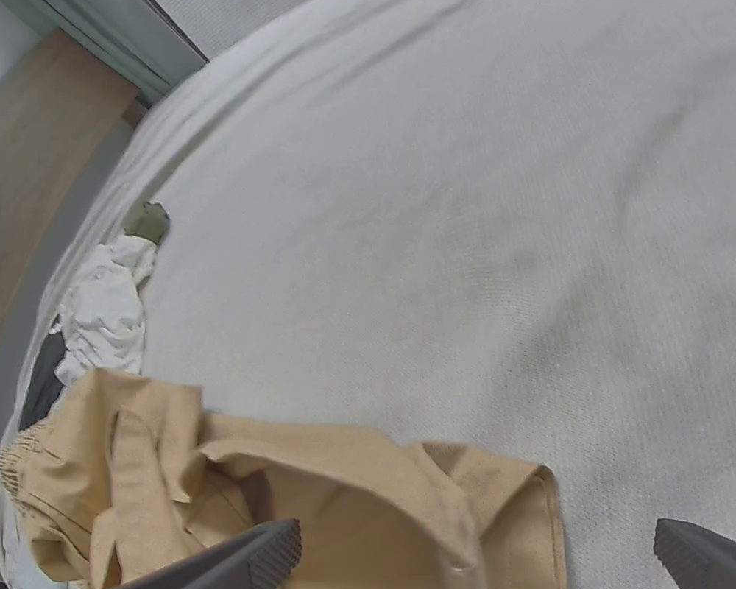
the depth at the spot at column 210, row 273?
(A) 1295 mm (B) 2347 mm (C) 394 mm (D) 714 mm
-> (C) 394 mm
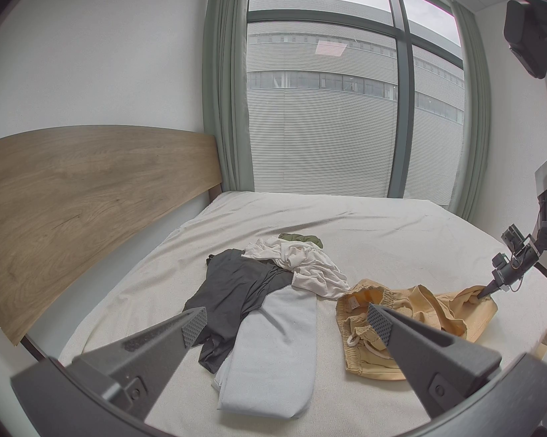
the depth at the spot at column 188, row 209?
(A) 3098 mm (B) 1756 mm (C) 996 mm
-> (C) 996 mm
